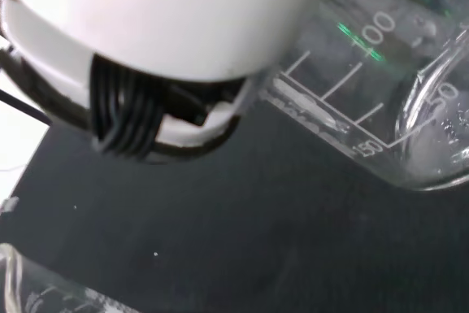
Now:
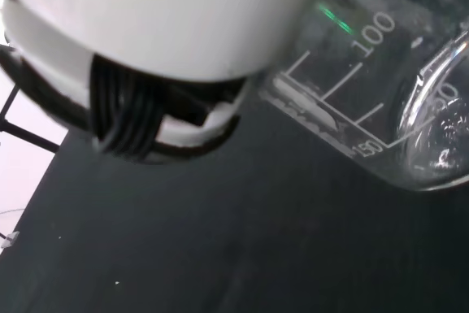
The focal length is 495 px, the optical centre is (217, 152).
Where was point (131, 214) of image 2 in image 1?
[161, 192]
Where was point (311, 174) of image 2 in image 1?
[360, 174]
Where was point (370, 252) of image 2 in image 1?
[422, 244]
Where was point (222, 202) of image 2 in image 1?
[266, 189]
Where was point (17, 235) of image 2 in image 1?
[17, 201]
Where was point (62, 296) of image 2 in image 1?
[89, 262]
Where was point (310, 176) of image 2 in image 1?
[358, 176]
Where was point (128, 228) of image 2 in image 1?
[159, 205]
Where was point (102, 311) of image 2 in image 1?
[141, 279]
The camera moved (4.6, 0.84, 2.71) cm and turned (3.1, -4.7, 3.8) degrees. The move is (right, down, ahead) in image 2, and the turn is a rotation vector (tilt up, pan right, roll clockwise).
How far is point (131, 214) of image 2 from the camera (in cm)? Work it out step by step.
Same point in image 1: (161, 192)
Lens distortion: small
Corrected for the turn = (161, 192) rotated by (-3.1, 4.7, -3.8) degrees = (205, 221)
Shift in x = 205 - 131 = 74 px
Pixels from centre = 205 - 217 = -12 px
Depth = (focal length * move right - pixels from centre * move ahead) / shift = (495 * 4.6 - (-12) * 2.71) / 74 = (2277 - (-32.52)) / 74 = 2309.52 / 74 = 31.2 cm
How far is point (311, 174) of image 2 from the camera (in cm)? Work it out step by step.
Same point in image 1: (360, 174)
Lens distortion: small
Corrected for the turn = (360, 174) rotated by (-3.1, 4.7, -3.8) degrees = (408, 191)
Shift in x = 408 - 311 = 97 px
Pixels from centre = 408 - 217 = 191 px
Depth = (focal length * move right - pixels from centre * move ahead) / shift = (495 * 4.6 - 191 * 2.71) / 97 = (2277 - 517.61) / 97 = 1759.39 / 97 = 18.1 cm
